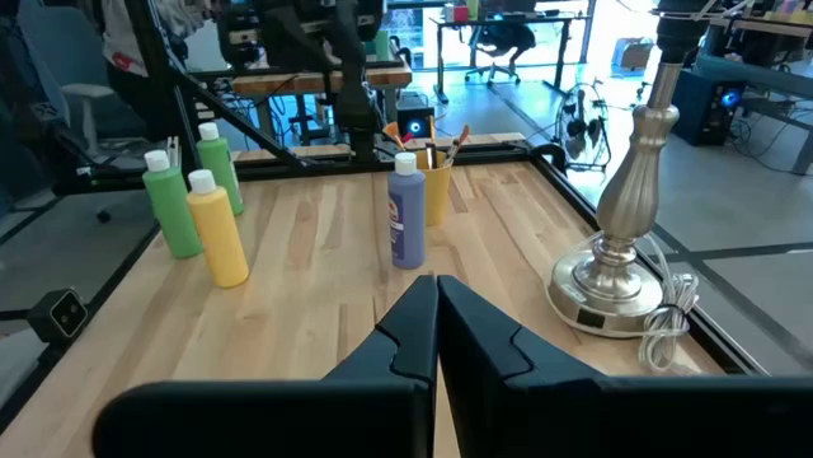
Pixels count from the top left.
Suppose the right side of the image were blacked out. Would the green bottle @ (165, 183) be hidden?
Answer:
No
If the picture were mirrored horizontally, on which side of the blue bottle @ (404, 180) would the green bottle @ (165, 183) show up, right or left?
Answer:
Right
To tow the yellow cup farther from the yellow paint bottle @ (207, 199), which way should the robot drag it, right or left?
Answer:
Right
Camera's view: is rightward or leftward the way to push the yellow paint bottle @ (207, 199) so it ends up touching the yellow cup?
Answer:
Rightward
